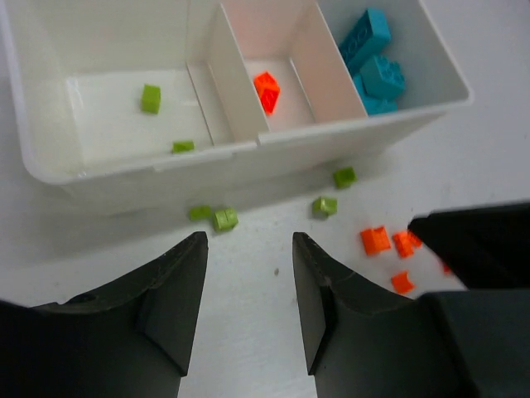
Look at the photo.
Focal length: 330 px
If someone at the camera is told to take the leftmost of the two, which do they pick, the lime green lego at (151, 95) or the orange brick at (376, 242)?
The lime green lego.
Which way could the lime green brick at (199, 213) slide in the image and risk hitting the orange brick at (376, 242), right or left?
Right.
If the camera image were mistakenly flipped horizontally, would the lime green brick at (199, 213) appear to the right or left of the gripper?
Right.
